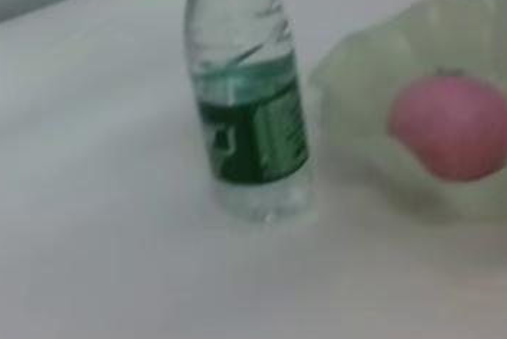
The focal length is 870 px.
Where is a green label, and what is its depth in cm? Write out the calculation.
Location: (257, 140)
Edge pixels: (207, 148), (303, 126)
Size in the image = √((303 - 207)² + (148 - 126)²) = 98 px
True size ≈ 5.5 cm
Depth = focal length · true size / size in the image = 870 · 5.5 / 98 = 48.8 cm
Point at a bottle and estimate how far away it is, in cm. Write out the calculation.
Location: (238, 29)
Edge pixels: (190, 73), (294, 55)
Size in the image = √((294 - 190)² + (73 - 55)²) = 106 px
True size ≈ 5.7 cm
Depth = focal length · true size / size in the image = 870 · 5.7 / 106 = 46.8 cm
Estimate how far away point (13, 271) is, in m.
0.52
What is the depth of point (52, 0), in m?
0.94
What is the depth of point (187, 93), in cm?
67.3
